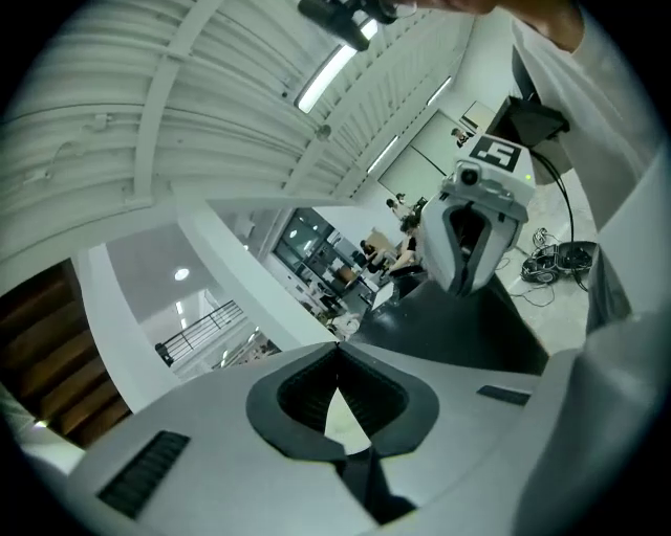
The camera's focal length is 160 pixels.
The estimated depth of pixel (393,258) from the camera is four hundred eighty centimetres.
